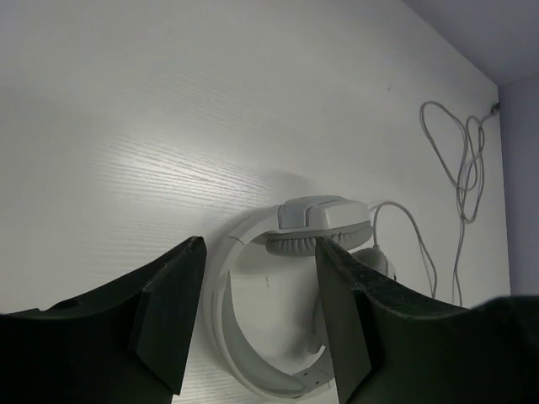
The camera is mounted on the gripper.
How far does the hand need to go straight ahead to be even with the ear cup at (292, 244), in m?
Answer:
0.08 m
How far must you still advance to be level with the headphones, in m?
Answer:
0.09 m
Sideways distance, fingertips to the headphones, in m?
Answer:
right by 0.02 m
